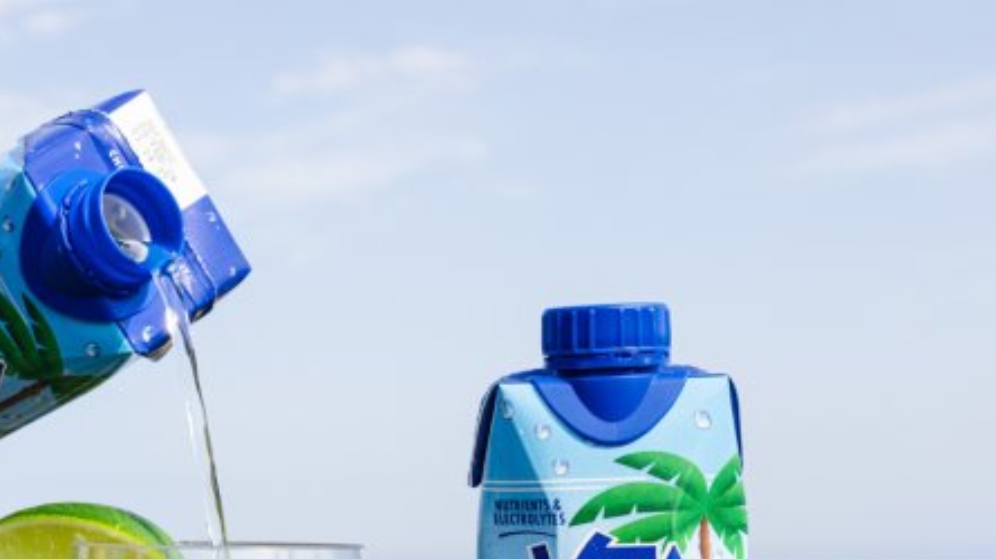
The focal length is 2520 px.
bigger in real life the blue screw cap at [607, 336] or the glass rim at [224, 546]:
the glass rim
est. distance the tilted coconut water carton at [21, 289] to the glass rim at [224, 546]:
13.7 cm
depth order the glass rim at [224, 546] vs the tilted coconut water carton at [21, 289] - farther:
the tilted coconut water carton
